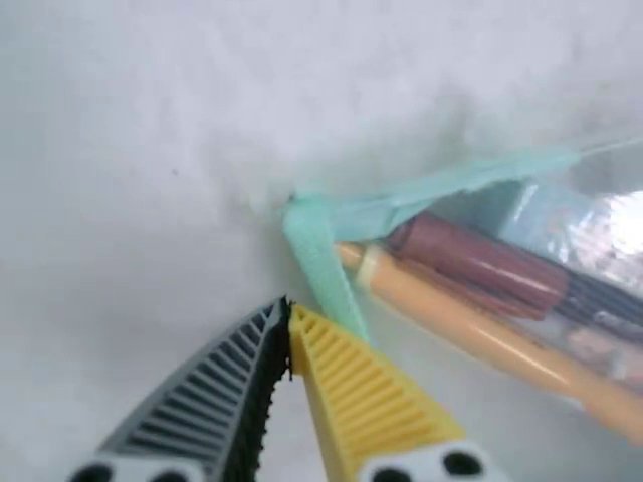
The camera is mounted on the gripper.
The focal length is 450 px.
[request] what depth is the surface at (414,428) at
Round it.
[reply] 0.09 metres
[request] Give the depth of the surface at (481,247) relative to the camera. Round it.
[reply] 0.13 metres
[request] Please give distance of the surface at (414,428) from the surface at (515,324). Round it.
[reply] 0.07 metres
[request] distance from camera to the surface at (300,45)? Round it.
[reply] 0.12 metres
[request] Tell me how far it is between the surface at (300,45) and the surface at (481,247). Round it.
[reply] 0.08 metres
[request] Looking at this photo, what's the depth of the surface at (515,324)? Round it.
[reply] 0.14 metres
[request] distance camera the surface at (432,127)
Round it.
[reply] 0.13 metres
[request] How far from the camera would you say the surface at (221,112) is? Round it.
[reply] 0.13 metres
